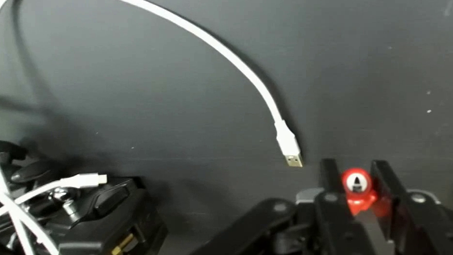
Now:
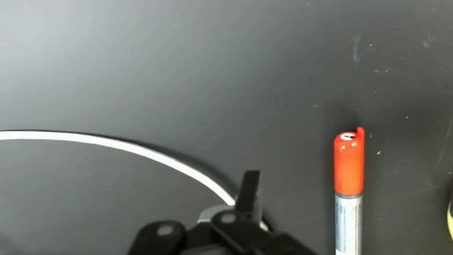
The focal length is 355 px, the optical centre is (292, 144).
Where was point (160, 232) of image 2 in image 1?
on the gripper
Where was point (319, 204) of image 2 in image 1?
[355, 144]
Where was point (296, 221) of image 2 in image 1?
[327, 153]
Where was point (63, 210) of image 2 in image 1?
[112, 77]
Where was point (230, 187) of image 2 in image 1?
[279, 103]
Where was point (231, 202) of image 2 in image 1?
[277, 117]
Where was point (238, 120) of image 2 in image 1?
[311, 39]
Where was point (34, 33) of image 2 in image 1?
out of view
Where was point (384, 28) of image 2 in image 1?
out of view
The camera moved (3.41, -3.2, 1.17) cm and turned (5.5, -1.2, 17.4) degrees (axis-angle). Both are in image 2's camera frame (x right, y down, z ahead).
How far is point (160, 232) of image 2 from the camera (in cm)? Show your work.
Match in image 1: it moves with the camera, so can't triangulate
Depth by eye ≈ 10.6 cm
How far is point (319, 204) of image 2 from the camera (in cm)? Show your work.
Match in image 1: (355, 144)
Lens distortion: small
With the camera's turn undone = (355, 144) rotated by (-5.5, 1.2, -17.4) degrees = (365, 158)
Disparity in x = 365 − 319 = 46 px
Pixels from centre = 365 − 292 = 73 px
Depth = (focal length × move right − pixels from centre × move ahead) / disparity = (355 × 3.41 − 73 × 1.17) / 46 = (1210.55 − 85.41) / 46 = 1125.14 / 46 = 24.5 cm
